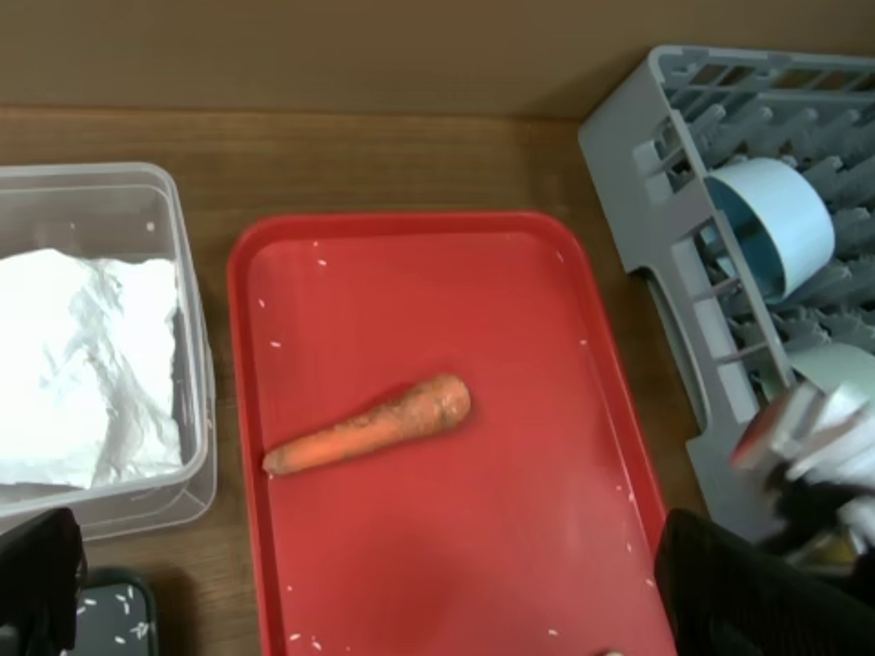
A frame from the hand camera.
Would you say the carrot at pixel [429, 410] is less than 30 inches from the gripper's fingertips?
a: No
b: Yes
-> b
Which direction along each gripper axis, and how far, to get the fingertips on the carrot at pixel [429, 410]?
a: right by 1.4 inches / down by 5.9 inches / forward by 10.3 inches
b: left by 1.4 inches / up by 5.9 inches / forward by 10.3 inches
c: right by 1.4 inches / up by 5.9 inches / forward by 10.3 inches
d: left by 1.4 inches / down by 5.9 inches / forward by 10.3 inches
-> a
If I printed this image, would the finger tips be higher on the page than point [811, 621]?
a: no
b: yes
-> b
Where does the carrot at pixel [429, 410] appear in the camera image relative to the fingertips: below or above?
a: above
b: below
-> a
